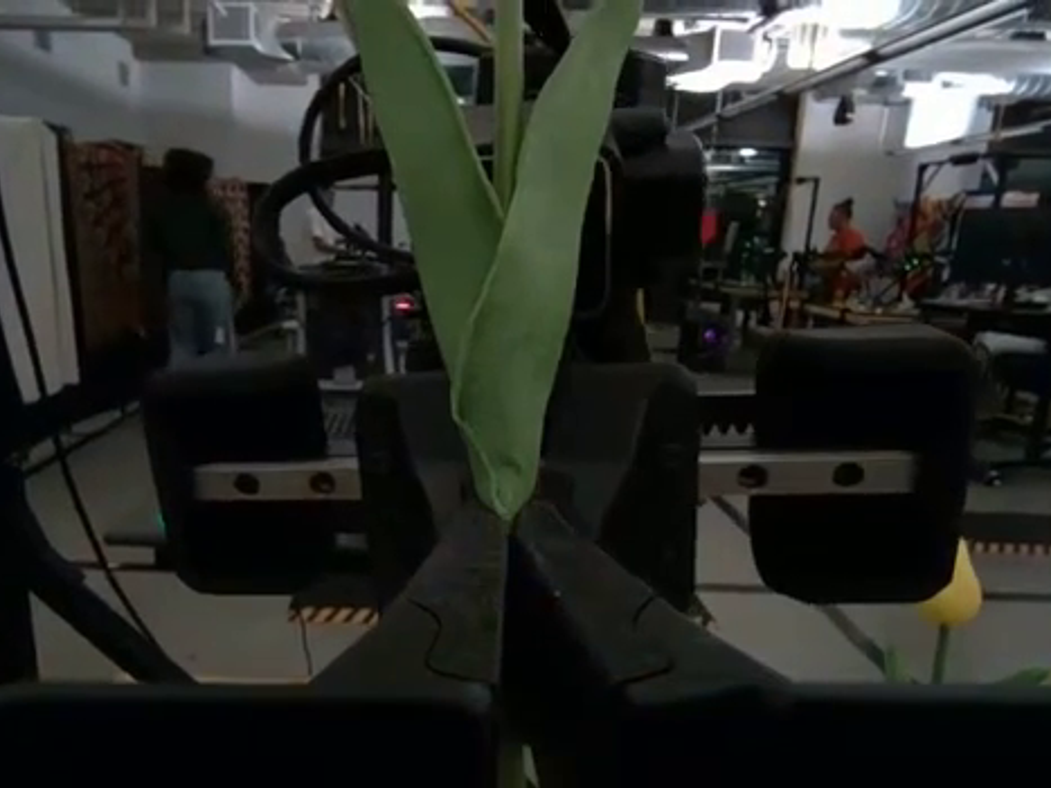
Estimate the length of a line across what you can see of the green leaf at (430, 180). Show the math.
True size ≈ 1.5 cm
Opposite edges: (400, 189), (480, 166)
Apparent size = sqrt((480 - 400)^2 + (189 - 166)^2) = 83 px
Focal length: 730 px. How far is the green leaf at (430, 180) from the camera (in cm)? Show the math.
Depth = focal length * true size / apparent size = 730 * 1.5 / 83 = 13.2 cm
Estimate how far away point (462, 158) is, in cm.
12.6
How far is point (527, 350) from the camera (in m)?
0.123
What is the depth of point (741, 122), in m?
5.132
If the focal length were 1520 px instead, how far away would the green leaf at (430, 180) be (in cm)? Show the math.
Depth = focal length * true size / apparent size = 1520 * 1.5 / 83 = 27.5 cm
